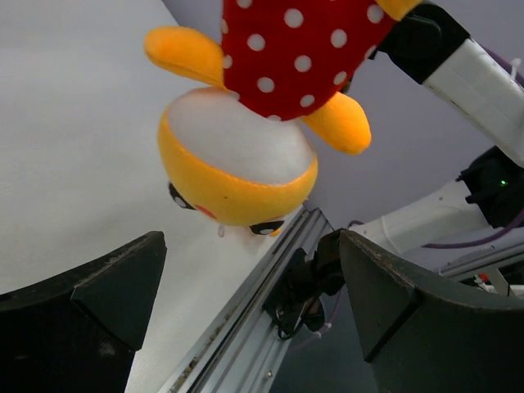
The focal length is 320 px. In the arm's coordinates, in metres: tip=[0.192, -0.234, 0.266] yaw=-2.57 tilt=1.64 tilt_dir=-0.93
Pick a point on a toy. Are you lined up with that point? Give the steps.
Toy: at (239, 160)
Spot straight below the gripper: (47, 365)
Gap right in the image ~ -0.015 m (measured in the arm's xy plane; from this camera angle, the point appears right of the landing spot)
Gap up in the image ~ 0.040 m
Image right, in the arm's axes = (cos(yaw), sin(yaw)) = (cos(-2.57), sin(-2.57)) = (-0.841, -0.541)
Image up, in the arm's axes = (-sin(yaw), cos(yaw)) = (0.541, -0.841)
Move = gap right * image right + gap up * image up = -0.015 * (-0.841, -0.541) + 0.040 * (0.541, -0.841) = (0.034, -0.026) m
Goal = tip + move = (0.192, -0.234) + (0.034, -0.026) = (0.226, -0.260) m
Length of the move = sqrt(0.034**2 + (-0.026)**2) = 0.043 m
Lined up (within 0.02 m)? 0.043 >= 0.02, so no
